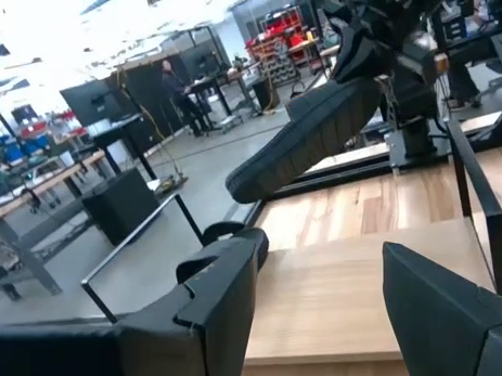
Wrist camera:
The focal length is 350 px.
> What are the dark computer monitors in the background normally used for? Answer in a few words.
Showing a computer's display
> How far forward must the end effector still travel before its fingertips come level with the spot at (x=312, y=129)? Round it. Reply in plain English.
Ignoring sideways offset, the spot at (x=312, y=129) is ahead of the fingertips along the tool axis by 13 inches.
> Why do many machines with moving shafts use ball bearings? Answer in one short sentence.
Ball bearings reduce friction by letting the parts roll instead of slide against each other.
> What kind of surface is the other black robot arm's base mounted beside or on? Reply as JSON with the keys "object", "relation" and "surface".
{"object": "black robot arm", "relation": "next to", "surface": "wooden tabletop"}
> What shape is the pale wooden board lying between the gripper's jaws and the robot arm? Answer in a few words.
Flat, with straight edges
